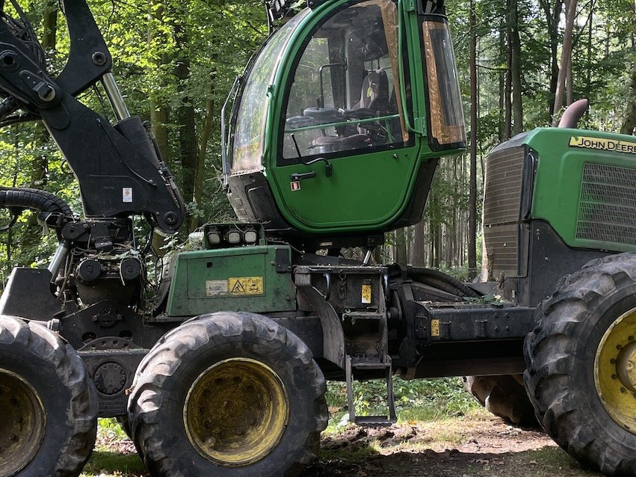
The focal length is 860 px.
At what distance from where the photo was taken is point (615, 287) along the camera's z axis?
5.62m

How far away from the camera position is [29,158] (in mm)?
11476

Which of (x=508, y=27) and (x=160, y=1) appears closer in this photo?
(x=160, y=1)

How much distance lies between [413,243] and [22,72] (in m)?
18.1

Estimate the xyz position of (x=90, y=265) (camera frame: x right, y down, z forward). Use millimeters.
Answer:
(-1478, 178, 5681)

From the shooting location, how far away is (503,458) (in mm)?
6168

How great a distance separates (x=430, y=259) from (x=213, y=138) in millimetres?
15635

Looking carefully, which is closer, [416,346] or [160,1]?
[416,346]

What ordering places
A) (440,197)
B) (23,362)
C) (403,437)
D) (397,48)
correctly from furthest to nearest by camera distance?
(440,197)
(403,437)
(397,48)
(23,362)

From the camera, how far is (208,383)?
5.33 meters

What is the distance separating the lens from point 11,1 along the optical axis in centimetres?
568

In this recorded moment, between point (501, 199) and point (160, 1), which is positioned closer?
point (501, 199)

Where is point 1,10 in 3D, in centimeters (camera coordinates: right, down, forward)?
(-200, -144, 558)

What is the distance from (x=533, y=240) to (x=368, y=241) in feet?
3.93

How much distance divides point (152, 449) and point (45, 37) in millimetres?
8879

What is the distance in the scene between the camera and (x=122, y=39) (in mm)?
13015

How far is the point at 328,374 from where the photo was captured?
6.05m

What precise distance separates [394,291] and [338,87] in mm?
1500

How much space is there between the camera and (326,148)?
19.5ft

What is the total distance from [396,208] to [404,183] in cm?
19

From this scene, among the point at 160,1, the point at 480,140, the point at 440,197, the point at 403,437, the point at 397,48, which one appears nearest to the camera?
the point at 397,48

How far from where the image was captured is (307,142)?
19.5 ft

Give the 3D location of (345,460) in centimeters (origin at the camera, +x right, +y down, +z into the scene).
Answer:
(21, 166, 644)
